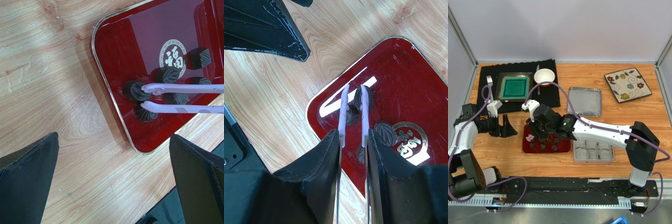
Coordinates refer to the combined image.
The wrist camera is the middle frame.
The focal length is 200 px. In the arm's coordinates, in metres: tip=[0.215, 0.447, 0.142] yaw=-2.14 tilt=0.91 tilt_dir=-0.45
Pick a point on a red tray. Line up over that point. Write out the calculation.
Red tray: at (436, 93)
Going straight down, the gripper lands at: (366, 125)
Gap right in the picture ≈ 0.088 m
Gap up in the picture ≈ 0.040 m
Picture right, in the arm's axes = (cos(yaw), sin(yaw)) = (cos(-2.14), sin(-2.14)) = (-0.539, -0.842)
Picture up, in the arm's axes = (-sin(yaw), cos(yaw)) = (0.842, -0.539)
Move = gap right * picture right + gap up * picture up = 0.088 * (-0.539, -0.842) + 0.040 * (0.842, -0.539) = (-0.014, -0.096) m
New position = tip + move = (0.215, 0.447) + (-0.014, -0.096) = (0.201, 0.351) m
Length of the move = sqrt((-0.014)^2 + (-0.096)^2) = 0.097 m
Lined up before the move (within 0.02 m)? 0.097 >= 0.02, so no
